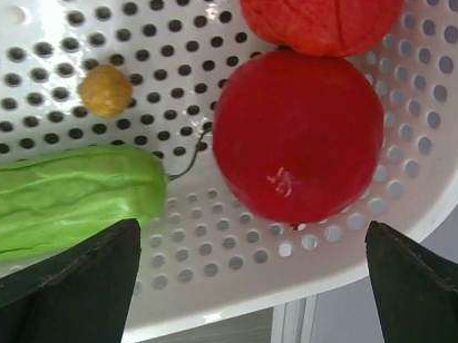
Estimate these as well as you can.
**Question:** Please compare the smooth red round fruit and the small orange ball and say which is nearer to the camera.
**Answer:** the smooth red round fruit

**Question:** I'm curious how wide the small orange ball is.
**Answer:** approx. 0.9in

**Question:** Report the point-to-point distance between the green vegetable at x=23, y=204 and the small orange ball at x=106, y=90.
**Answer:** approx. 2.4in

